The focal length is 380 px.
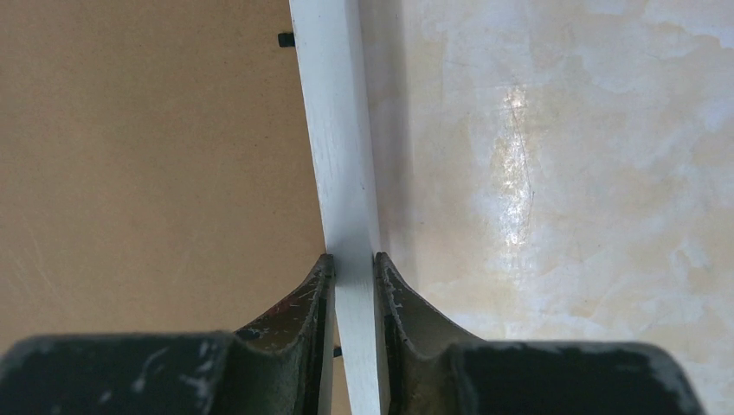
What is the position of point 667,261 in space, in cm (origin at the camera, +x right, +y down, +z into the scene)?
(12.5, 2.1, 15.4)

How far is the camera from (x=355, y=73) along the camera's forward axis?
124 millimetres

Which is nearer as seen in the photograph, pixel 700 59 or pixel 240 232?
pixel 700 59

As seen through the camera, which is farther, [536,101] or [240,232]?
[240,232]

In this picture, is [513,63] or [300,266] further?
[300,266]

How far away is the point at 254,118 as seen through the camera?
0.498 feet

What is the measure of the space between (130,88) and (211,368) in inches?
6.29

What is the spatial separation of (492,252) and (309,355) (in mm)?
120

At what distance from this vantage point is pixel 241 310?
0.191 m

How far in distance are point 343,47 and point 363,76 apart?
0.78 inches

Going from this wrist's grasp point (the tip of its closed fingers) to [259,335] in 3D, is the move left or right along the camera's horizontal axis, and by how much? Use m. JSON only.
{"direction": "left", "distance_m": 0.017}

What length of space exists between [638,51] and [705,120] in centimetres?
3.6

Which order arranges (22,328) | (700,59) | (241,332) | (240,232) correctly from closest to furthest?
(241,332), (700,59), (240,232), (22,328)

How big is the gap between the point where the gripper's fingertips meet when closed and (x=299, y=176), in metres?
0.044

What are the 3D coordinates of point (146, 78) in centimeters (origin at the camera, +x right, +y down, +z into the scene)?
(-8.9, -5.3, 14.9)

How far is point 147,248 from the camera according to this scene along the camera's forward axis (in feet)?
0.603

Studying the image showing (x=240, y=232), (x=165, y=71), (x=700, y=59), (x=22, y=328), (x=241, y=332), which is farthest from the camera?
(x=22, y=328)

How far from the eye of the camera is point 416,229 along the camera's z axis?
0.533ft

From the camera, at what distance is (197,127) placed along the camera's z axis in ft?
0.512

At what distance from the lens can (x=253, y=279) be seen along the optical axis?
182 millimetres

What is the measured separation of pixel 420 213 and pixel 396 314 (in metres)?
0.078

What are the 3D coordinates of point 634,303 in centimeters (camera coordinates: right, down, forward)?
(11.8, 4.1, 16.3)

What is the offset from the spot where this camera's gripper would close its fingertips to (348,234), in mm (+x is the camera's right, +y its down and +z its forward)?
(-3, -11, -13)

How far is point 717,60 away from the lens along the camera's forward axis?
0.126 metres

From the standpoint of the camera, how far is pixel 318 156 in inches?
5.10

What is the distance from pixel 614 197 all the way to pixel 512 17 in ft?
0.263

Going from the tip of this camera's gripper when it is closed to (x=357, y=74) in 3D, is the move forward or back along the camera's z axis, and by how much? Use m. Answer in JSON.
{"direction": "back", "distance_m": 0.022}
